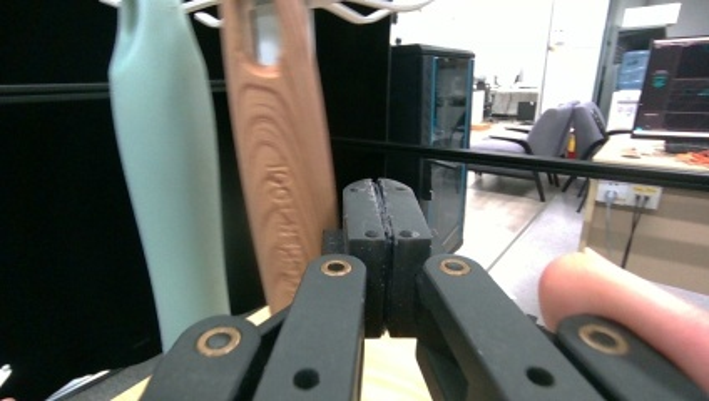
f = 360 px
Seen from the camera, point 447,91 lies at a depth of 1.59 m.
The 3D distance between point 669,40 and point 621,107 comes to 2.12 m.
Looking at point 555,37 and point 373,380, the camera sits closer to point 373,380.
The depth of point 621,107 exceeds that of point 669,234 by 1.86 m.
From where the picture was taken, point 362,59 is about 1.31 m away.
